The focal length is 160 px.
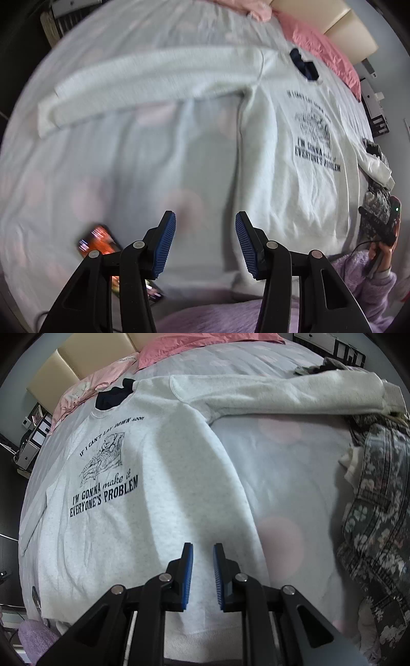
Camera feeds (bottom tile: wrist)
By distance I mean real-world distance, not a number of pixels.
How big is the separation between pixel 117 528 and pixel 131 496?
0.170 feet

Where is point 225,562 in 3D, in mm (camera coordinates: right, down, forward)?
(14, 36, 94)

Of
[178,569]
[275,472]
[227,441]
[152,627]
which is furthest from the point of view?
[227,441]

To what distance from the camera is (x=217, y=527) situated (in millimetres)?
161

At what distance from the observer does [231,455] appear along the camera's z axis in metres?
0.200

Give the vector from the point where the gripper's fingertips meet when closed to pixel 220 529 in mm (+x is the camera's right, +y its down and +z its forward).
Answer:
(18, -11, 29)

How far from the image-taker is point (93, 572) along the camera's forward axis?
0.193m

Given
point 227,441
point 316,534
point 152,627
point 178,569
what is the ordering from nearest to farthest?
point 152,627
point 178,569
point 316,534
point 227,441

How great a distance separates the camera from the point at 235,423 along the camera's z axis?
21.9 cm

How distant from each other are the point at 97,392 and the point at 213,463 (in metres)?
0.815

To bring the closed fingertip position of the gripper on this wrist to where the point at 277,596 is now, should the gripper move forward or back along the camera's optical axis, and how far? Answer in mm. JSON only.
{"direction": "back", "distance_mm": 64}

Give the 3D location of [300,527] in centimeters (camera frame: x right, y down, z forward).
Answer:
(10.9, 2.5, 15.0)

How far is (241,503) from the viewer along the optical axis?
0.151 metres

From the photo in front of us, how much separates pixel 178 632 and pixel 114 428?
406mm

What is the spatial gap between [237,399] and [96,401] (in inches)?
17.02

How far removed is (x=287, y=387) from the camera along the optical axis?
162mm

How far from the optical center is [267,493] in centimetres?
17.2

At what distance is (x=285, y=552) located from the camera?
147 millimetres

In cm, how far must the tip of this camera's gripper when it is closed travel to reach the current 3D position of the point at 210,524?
4.1

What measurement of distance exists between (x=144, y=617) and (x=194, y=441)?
19.4cm

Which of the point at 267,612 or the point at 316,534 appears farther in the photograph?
the point at 316,534

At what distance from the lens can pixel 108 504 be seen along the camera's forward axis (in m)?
0.226

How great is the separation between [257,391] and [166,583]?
264mm

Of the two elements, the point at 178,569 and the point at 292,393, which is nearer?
the point at 178,569

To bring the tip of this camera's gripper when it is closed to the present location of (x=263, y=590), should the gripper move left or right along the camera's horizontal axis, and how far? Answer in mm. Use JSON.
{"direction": "right", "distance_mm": 29}

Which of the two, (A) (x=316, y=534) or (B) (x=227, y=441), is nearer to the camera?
(A) (x=316, y=534)

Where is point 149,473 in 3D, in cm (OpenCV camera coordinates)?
(-7.3, -4.3, 20.8)
